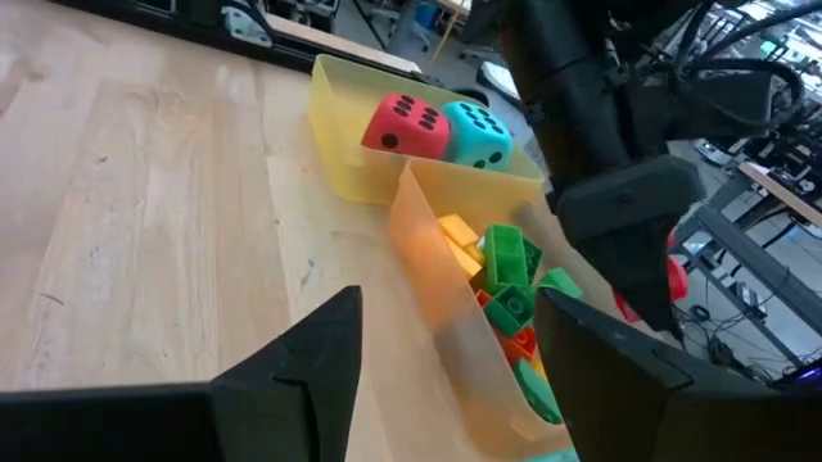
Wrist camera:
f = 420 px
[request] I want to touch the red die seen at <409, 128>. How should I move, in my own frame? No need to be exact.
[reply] left by 16 millimeters; up by 9 millimeters; forward by 319 millimeters
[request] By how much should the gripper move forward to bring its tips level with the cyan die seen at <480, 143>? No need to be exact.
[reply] approximately 379 millimeters
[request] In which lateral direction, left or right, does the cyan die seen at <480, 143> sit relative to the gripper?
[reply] right
